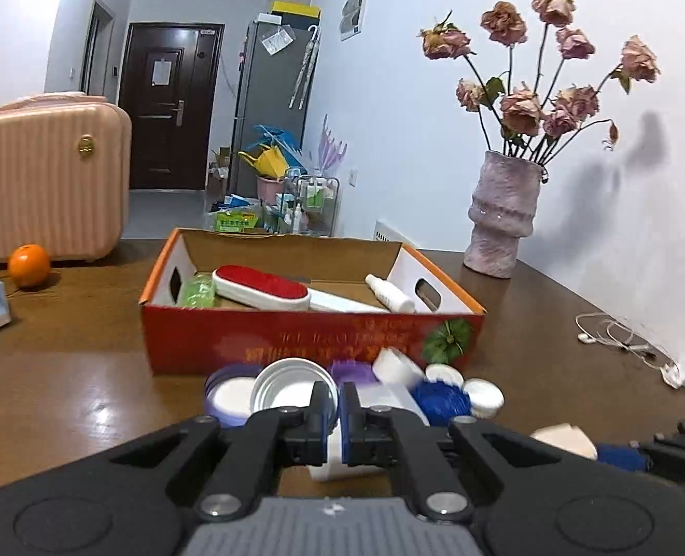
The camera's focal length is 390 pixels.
**Question:** What's the distance from my viewpoint to the surface at (545,366)? Give it in mm.
**Answer:** 427

**Question:** Give the pixel coordinates of the pink suitcase. Write none for anything that's not in the picture.
**Answer:** (36,179)

**Question:** white bottle visible? Write 1 for yes and 0 for no.
**Answer:** 1

**Question:** Find the red lint brush. Give the pixel, then the depth in mm. Write none for anything that's not in the picture.
**Answer:** (260,285), 444 mm

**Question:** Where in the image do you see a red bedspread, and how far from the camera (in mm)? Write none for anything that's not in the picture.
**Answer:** none

